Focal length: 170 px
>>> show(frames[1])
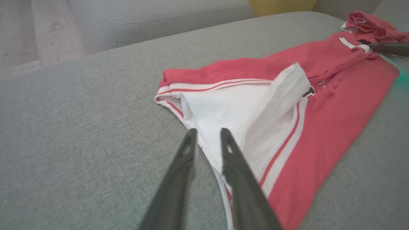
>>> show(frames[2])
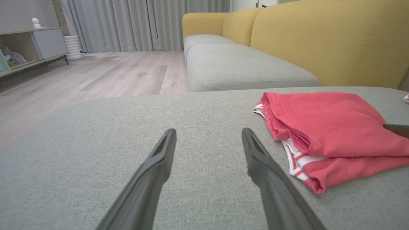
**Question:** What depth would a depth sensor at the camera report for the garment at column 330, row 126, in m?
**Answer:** Depth: 0.221 m.

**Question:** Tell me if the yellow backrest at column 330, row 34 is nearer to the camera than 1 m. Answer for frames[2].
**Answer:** yes

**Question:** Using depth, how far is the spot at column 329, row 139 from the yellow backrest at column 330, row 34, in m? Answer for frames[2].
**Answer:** The distance is about 0.739 m.

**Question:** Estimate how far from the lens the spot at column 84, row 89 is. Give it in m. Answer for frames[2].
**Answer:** About 1.505 m.

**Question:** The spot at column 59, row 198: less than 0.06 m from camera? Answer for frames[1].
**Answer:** no

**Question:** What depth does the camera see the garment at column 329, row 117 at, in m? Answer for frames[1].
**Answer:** Estimated at 0.184 m.

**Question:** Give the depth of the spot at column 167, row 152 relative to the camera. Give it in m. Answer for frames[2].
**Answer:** 0.083 m or so.

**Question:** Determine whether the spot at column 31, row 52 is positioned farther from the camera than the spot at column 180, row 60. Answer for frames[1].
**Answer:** yes

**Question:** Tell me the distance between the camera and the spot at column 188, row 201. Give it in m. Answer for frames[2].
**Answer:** I'd say 0.167 m.

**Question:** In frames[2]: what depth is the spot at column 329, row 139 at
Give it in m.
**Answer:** Its depth is about 0.201 m.

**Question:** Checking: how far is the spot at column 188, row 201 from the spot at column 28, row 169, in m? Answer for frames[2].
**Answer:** Around 0.225 m, point to point.

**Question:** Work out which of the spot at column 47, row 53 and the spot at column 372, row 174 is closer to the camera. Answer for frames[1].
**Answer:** The spot at column 372, row 174 is in front.

